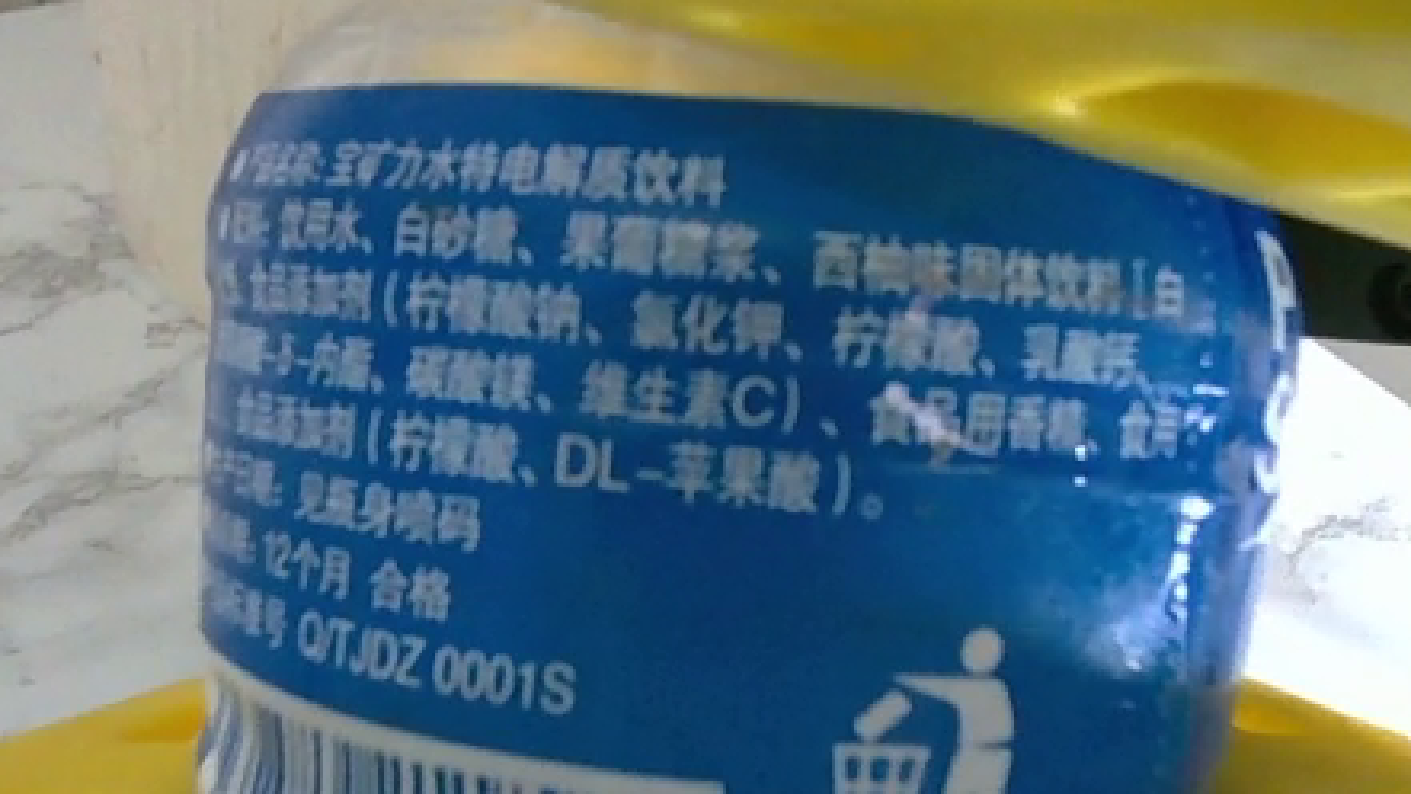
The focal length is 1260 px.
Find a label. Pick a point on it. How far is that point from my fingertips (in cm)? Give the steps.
Where the fingertips would meet: at (699, 731), depth ≈ 9.5 cm
Label: at (737, 504), depth ≈ 5.4 cm
Ahead = object depth − fingertip depth = 5.4 − 9.5 = -4.1 cm
Right of the fingertips ≈ 0.1 cm
Down from the fingertips ≈ -2.3 cm
Total distance = √(ahead² + right² + down²) = √((-4.1)² + 0.1² + (-2.3)²) = 4.7 cm
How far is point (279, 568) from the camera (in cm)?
6.1
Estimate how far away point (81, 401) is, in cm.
38.2
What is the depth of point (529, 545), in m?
0.055
